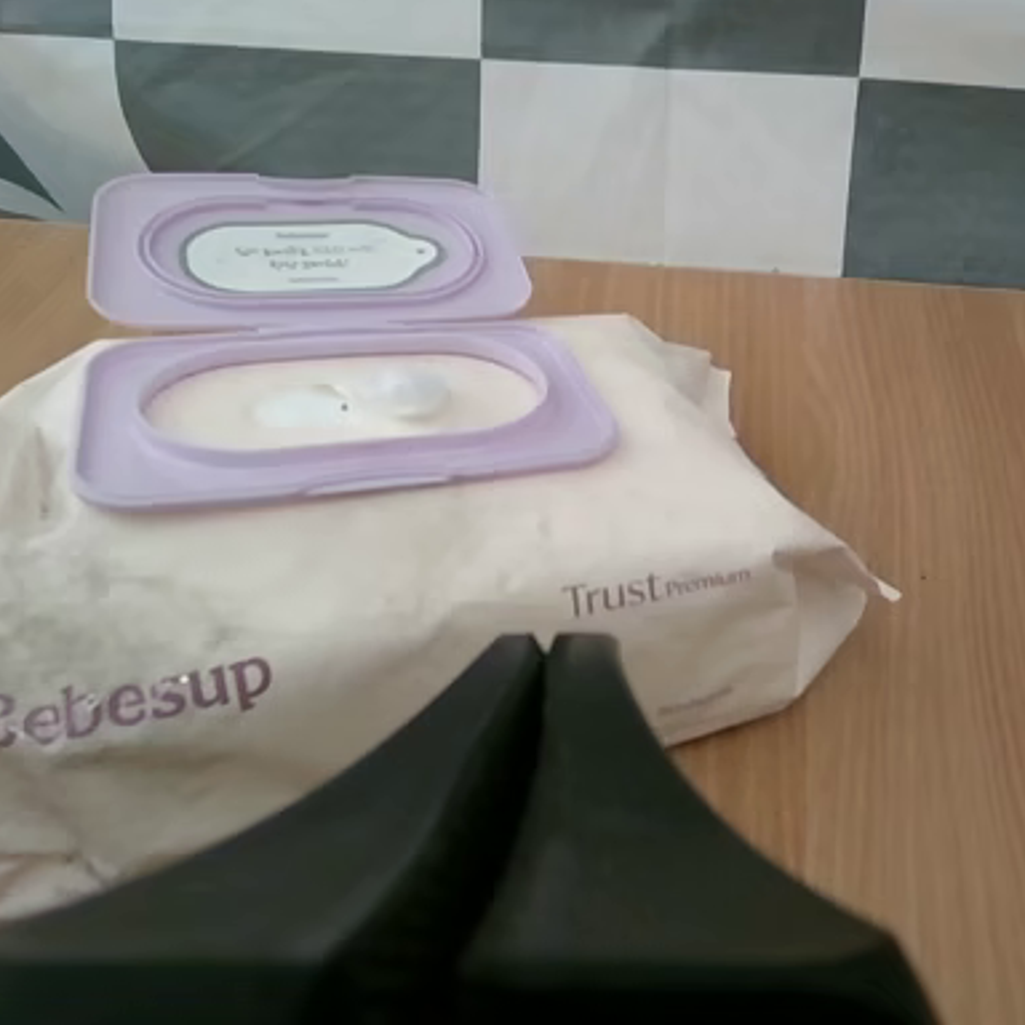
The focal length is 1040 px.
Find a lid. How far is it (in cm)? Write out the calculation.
Pixel: (198, 249)
Edges: (92, 250), (519, 250)
Span in the image = 519 - 92 = 427 px
Real span: about 10.9 cm
Depth = focal length * real span / span in the image = 1040 * 10.9 / 427 = 26.5 cm
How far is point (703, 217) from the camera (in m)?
0.43
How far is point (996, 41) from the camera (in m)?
0.39
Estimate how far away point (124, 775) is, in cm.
18.2
